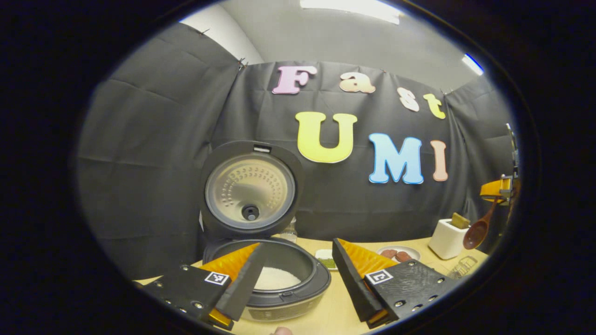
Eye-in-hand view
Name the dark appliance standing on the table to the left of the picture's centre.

It is a rice cooker.

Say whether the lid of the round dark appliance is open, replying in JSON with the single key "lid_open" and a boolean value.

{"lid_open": true}

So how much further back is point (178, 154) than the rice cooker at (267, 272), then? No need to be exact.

about 0.28 m

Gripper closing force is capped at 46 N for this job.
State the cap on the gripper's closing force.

46 N

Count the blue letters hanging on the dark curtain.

There is one blue letter on the curtain.

